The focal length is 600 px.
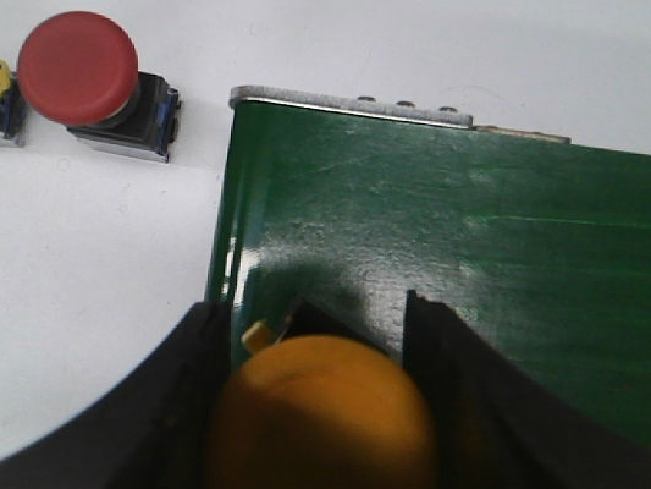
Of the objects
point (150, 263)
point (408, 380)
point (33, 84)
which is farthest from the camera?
point (150, 263)

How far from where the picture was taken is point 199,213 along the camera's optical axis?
10.27 inches

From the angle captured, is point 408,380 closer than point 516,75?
Yes

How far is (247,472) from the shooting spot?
0.334 ft

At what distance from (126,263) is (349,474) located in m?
0.184

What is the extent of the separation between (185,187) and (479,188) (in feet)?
0.426

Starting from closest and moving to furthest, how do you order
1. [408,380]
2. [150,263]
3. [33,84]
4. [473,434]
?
[473,434] → [408,380] → [33,84] → [150,263]

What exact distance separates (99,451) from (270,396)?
1.45 inches

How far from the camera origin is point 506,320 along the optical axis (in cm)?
19.4

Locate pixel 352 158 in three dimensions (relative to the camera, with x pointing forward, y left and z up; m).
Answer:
(0.195, -0.009, 0.028)

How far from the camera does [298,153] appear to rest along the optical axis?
0.639 ft

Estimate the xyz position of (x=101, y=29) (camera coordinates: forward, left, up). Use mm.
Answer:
(189, 72, 69)

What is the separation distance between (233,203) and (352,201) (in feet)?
0.127

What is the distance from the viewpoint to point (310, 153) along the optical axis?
19.5 centimetres

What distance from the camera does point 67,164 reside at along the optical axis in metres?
0.260

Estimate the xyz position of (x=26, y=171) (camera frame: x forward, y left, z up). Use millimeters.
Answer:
(259, 131, 32)

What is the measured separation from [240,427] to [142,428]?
30 mm

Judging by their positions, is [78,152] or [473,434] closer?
[473,434]

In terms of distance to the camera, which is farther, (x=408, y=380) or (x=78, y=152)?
(x=78, y=152)

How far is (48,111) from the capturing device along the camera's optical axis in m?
0.187

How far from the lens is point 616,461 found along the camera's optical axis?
71 millimetres

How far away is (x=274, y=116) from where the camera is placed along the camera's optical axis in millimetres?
195
